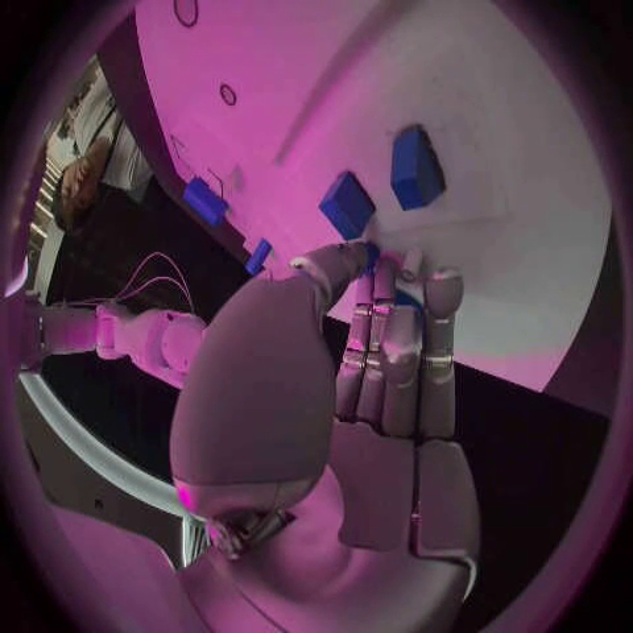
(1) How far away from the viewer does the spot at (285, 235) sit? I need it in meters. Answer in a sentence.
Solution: The camera sees the spot at (285, 235) at a depth of 0.169m.
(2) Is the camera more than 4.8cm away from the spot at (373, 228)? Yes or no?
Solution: yes
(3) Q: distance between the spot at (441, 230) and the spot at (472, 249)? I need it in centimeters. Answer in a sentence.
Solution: The real-world distance between the spot at (441, 230) and the spot at (472, 249) is approximately 1.7cm.
